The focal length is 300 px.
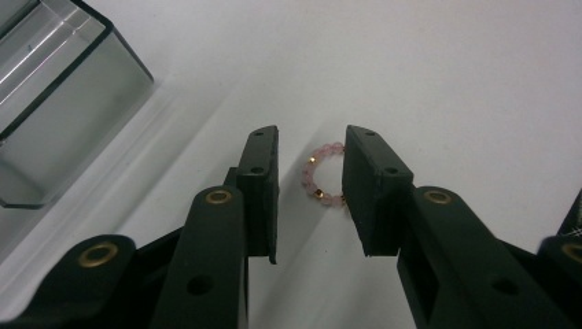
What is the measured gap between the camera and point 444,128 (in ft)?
0.426

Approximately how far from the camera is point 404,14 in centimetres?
14.1

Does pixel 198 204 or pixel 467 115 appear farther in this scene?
pixel 467 115

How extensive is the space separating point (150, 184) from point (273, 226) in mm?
60

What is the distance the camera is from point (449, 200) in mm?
72

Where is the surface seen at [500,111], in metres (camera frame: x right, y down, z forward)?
(0.095, -0.024, 0.133)

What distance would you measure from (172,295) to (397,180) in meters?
0.057

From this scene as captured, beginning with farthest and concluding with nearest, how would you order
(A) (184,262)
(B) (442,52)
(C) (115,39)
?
(B) (442,52) > (C) (115,39) > (A) (184,262)

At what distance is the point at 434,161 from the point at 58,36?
16.8 centimetres

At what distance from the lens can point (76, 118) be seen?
0.094m

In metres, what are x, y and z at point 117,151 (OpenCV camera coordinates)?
(-0.070, -0.005, 0.120)

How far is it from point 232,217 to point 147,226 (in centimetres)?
6.4

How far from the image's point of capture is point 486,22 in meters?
0.142

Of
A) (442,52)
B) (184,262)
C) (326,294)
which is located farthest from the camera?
(442,52)

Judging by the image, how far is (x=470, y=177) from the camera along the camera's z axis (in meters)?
0.126

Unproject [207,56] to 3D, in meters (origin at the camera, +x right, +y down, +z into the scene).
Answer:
(-0.036, -0.047, 0.131)

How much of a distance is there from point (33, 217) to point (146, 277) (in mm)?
82

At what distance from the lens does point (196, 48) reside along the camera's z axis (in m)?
0.131

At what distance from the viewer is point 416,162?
126mm

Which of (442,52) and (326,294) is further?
(442,52)

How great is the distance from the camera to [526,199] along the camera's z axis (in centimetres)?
12.5

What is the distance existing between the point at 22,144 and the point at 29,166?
0.45 inches

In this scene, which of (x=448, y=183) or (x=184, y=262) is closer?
(x=184, y=262)
